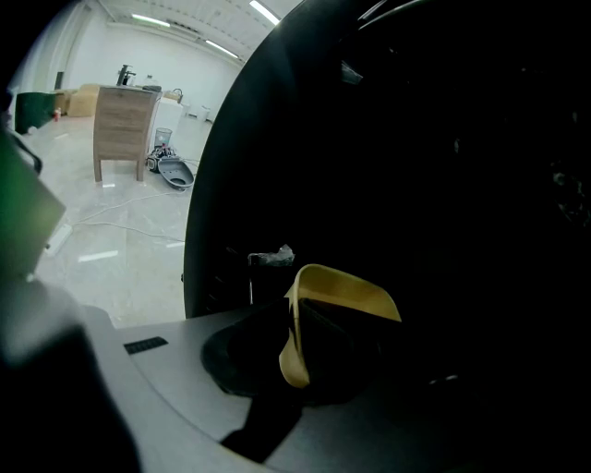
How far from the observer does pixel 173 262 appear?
25.24 inches

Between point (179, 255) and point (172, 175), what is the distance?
2.924 ft

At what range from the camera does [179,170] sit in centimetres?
110.3

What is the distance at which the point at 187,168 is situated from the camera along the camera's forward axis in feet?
3.765

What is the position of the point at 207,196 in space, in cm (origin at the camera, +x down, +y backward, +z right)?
(-3.2, -10.7, -7.7)

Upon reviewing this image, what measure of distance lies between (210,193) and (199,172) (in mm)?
20

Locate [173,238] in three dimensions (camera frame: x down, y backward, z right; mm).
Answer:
(36, -734, -795)

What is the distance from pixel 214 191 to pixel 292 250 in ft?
0.335

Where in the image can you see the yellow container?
[347, 282]

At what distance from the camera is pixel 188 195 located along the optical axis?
3.520 feet

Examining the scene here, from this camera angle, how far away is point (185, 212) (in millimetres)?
932

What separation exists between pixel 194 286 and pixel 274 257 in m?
0.145

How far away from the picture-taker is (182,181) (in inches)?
42.97

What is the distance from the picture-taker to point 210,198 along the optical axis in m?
0.109

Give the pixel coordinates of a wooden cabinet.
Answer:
(126, 125)

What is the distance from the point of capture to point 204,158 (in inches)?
3.53
